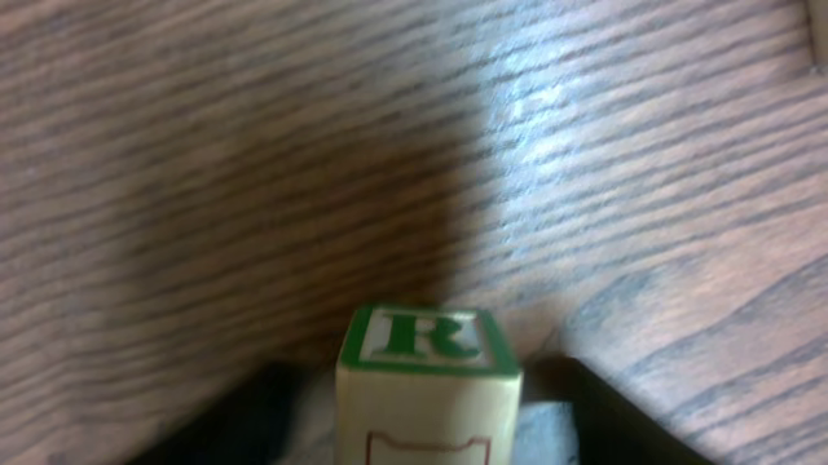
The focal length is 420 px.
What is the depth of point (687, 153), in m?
0.09
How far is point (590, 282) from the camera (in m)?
0.09
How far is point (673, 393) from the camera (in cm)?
9.9
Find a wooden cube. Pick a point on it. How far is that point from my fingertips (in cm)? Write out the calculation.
Where the fingertips would meet: at (411, 382), depth ~ 9.5 cm
Wooden cube: at (430, 375), depth ~ 6.8 cm
Forward = object depth - fingertip depth = 6.8 - 9.5 = -2.7 cm
Right of the fingertips ~ 0.3 cm
Down from the fingertips ~ -1.1 cm
Straight-line distance = sqrt(forward**2 + right**2 + down**2) = sqrt((-2.7)**2 + 0.3**2 + (-1.1)**2) = 2.9 cm
